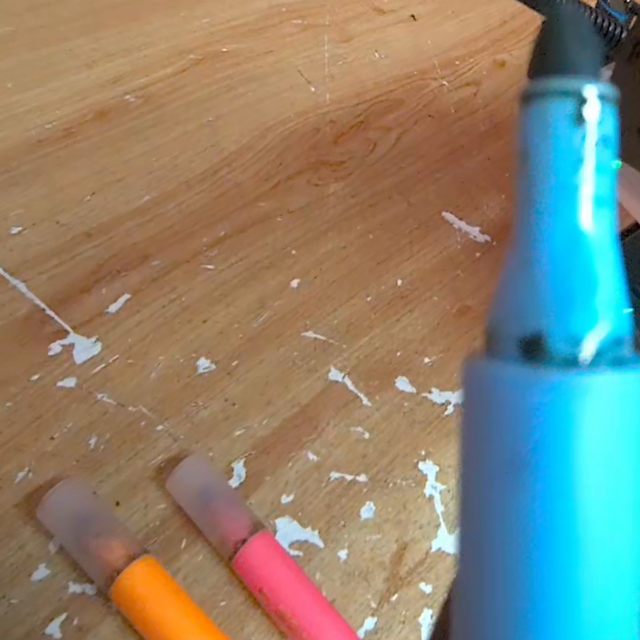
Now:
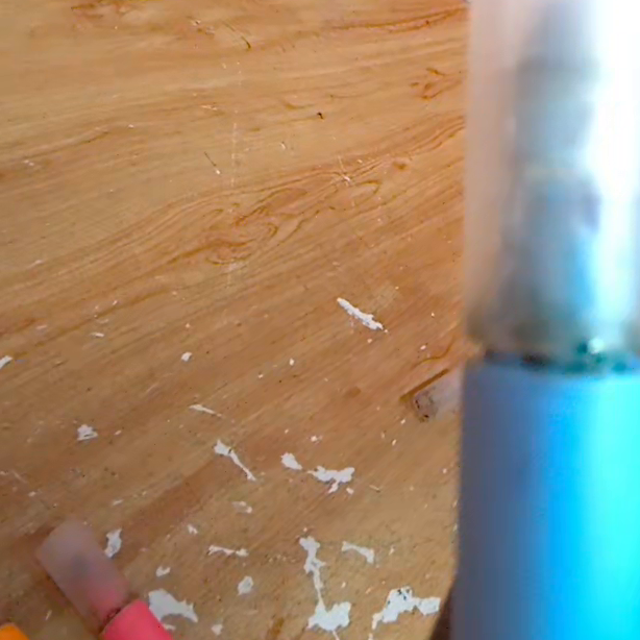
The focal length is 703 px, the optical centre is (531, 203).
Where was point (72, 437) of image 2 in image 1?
[192, 370]
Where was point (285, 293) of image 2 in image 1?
[387, 211]
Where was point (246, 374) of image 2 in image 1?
[354, 298]
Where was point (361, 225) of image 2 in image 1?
[462, 132]
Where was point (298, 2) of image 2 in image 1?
out of view
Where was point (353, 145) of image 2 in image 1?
[450, 45]
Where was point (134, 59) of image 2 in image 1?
out of view
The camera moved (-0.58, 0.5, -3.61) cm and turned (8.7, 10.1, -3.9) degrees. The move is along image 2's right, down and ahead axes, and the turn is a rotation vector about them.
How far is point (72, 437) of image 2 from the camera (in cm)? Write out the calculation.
Match in image 1: (192, 370)
Lens distortion: small, but non-square pixels can throw off triangulation
Depth ≈ 27.4 cm
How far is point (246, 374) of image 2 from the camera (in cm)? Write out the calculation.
Match in image 1: (354, 298)
Lens distortion: small, but non-square pixels can throw off triangulation
Depth ≈ 32.8 cm
